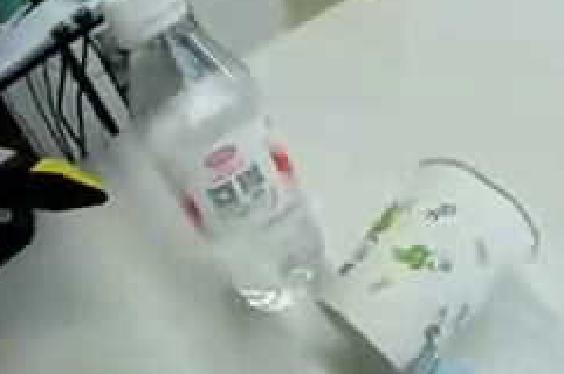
Query: If someone viewed this photo upside down, would the bottle @ 197,101 look higher than the paper cup to them?
Result: no
Query: Which side edge of the image does the paper cup fail to be nearer to than the bottle @ 197,101, right or left?
Result: left
Query: If the paper cup and the bottle @ 197,101 were swept leftward together in the camera's view, which of the bottle @ 197,101 or the paper cup would be at the back, liable to be bumped from behind?
Result: the paper cup
Query: If the photo were read like a map with north at the top, which of the paper cup or the bottle @ 197,101 would be further south?
Result: the paper cup
